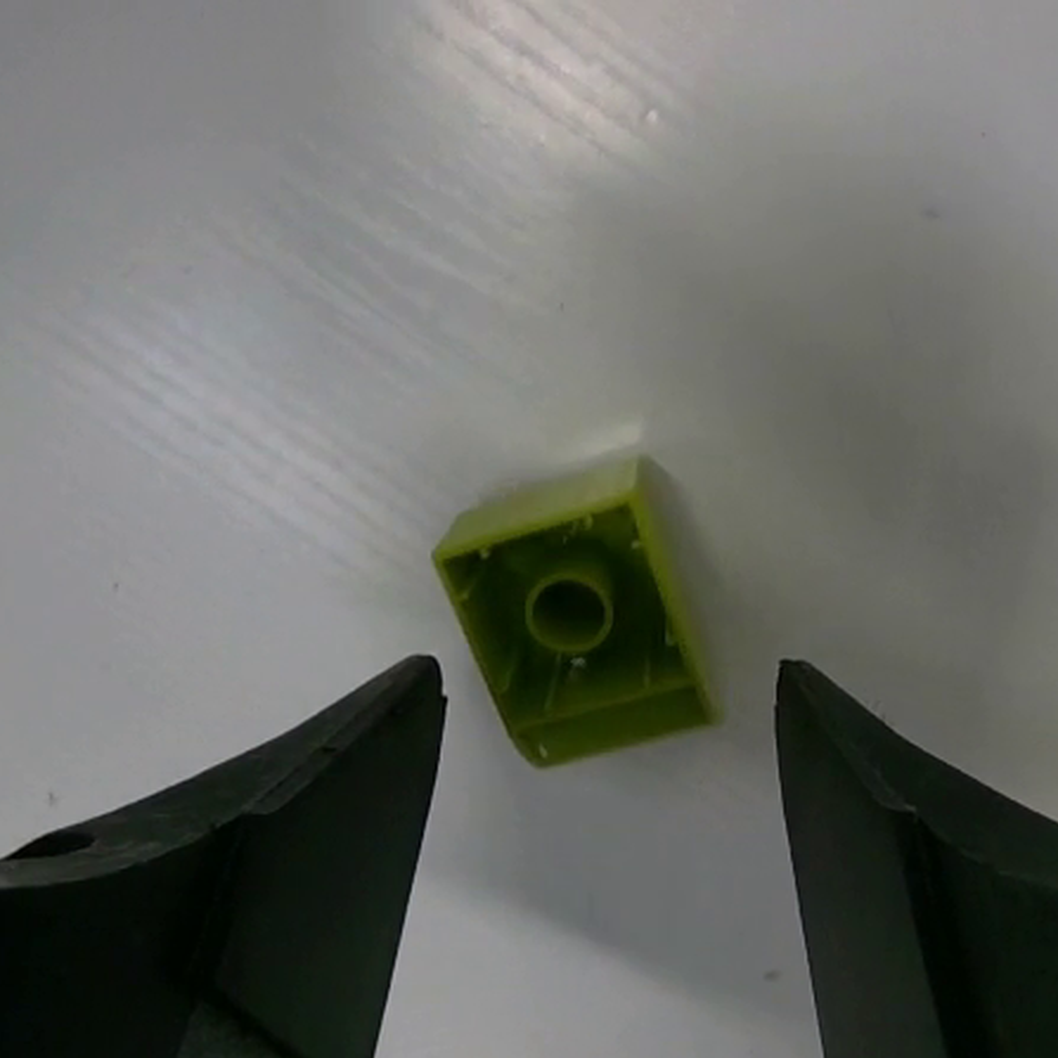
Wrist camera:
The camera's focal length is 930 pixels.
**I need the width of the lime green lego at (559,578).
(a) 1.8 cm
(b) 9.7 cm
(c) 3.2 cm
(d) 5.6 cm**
(c) 3.2 cm

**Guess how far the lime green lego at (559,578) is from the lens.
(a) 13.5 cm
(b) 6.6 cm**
(a) 13.5 cm

